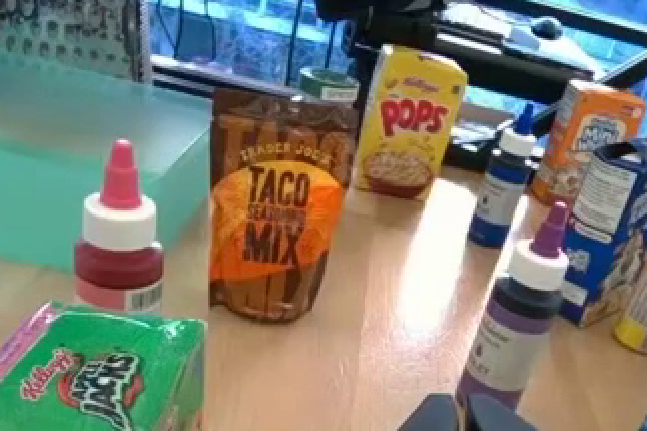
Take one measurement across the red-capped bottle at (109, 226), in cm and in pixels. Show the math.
True span ≈ 2.7 cm
Edge pixels: (83, 226), (155, 226)
Apparent span = 155 - 83 = 72 px
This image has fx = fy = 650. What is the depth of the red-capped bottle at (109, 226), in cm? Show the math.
Depth = focal length · true span / apparent span = 650 · 2.7 / 72 = 24.4 cm
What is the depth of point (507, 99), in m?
1.157
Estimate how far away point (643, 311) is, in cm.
44.6
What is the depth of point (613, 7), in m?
3.168
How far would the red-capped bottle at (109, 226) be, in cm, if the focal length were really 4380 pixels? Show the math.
Depth = focal length · true span / apparent span = 4380 · 2.7 / 72 = 164.2 cm
